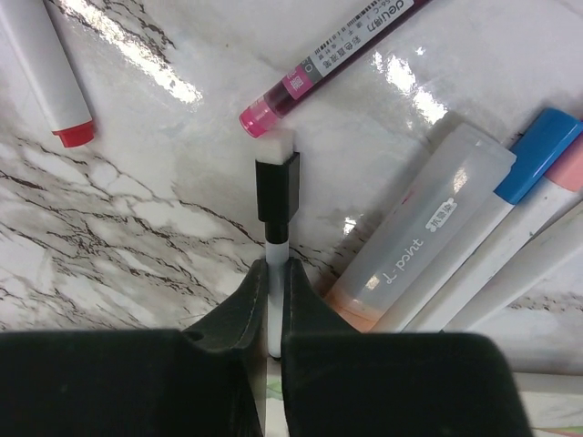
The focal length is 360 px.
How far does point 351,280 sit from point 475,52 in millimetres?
87

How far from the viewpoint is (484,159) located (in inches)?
4.30

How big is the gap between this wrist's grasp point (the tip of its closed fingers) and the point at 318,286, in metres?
0.021

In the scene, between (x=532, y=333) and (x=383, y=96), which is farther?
(x=532, y=333)

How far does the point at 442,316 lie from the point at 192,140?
0.120m

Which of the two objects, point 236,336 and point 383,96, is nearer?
point 236,336

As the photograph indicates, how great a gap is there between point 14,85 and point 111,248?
0.069 meters

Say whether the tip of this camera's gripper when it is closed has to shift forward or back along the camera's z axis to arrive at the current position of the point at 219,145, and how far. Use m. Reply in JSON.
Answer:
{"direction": "back", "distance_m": 0.023}

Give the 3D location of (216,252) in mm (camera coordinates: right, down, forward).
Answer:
(-33, 14, 151)

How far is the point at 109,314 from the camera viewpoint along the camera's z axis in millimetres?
175

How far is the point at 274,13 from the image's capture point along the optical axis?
10.4cm

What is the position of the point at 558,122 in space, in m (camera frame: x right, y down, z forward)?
(0.080, -0.030, 0.107)

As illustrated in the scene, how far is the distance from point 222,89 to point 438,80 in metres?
0.069

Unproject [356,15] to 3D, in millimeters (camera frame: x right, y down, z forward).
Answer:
(17, -57, 99)

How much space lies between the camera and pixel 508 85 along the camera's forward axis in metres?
0.110

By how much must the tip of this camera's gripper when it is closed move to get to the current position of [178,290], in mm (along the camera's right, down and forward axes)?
(-47, 13, 15)

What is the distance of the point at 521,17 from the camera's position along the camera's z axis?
0.101 m

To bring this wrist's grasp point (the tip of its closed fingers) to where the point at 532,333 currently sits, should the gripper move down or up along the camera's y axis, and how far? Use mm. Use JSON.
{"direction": "down", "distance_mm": 33}

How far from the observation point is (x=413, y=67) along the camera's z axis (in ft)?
0.359

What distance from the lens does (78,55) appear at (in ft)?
0.371

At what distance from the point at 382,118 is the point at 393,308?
7.3cm

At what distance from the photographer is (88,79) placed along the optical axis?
0.383 feet

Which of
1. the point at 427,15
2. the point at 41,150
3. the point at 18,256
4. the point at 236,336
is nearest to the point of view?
the point at 236,336

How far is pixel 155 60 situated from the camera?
0.113 m

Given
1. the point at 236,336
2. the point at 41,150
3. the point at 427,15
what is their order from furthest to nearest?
the point at 41,150 > the point at 427,15 > the point at 236,336

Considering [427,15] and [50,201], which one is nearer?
[427,15]
